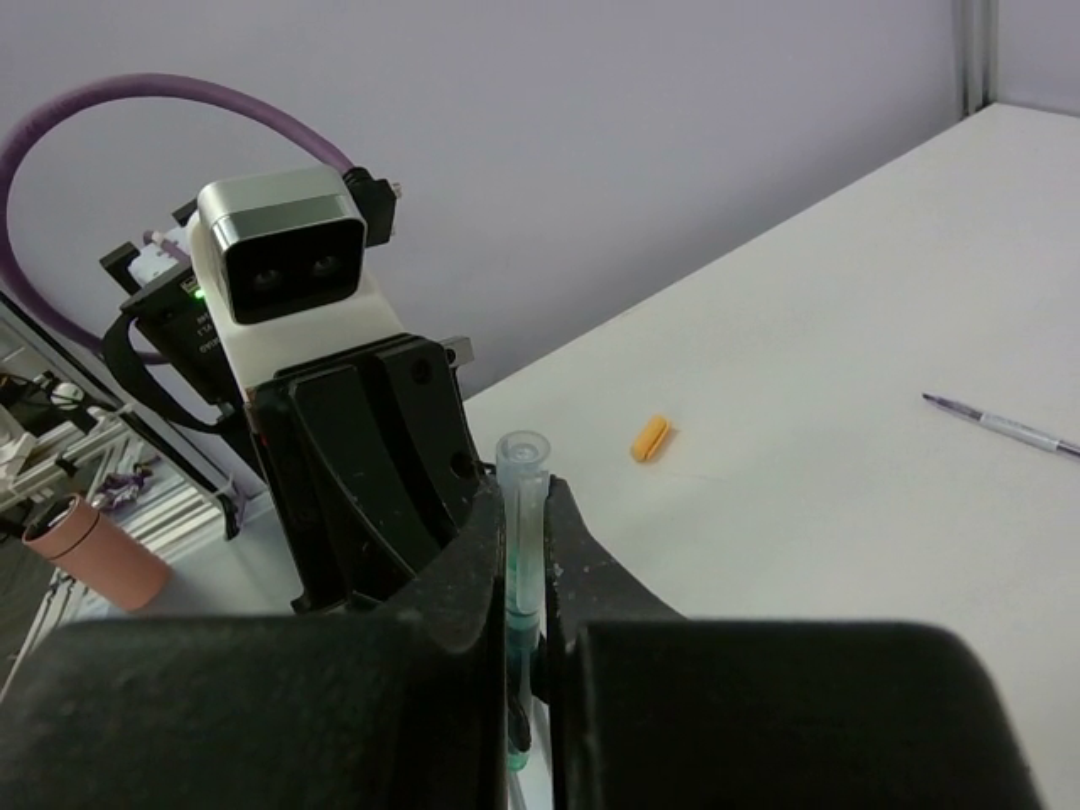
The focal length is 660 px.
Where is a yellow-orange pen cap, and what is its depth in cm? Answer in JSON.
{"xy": [647, 446], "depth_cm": 56.5}
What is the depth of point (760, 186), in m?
0.782
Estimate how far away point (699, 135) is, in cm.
72.8
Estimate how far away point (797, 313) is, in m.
0.627
